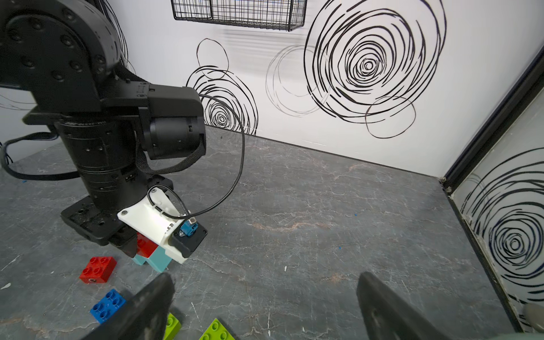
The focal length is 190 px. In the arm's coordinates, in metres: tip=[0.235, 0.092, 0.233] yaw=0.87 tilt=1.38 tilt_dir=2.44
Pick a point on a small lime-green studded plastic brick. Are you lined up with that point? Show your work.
Small lime-green studded plastic brick: at (218, 328)
Going straight down, the gripper lands: below the image
Gap right in the image ≈ -0.064 m
Gap up in the image ≈ 0.035 m
Image right, in the arm's axes = (cos(yaw), sin(yaw)) = (cos(0.87), sin(0.87)) = (0.645, 0.764)
Image up, in the arm's axes = (-sin(yaw), cos(yaw)) = (-0.764, 0.645)
Move = gap right * image right + gap up * image up = -0.064 * (0.645, 0.764) + 0.035 * (-0.764, 0.645) = (-0.068, -0.026) m
Target = tip + move = (0.235, 0.092) + (-0.068, -0.026) = (0.167, 0.066) m
Length of the move = sqrt((-0.068)^2 + (-0.026)^2) = 0.073 m
Lined up (within 0.02 m)? 0.073 >= 0.02, so no
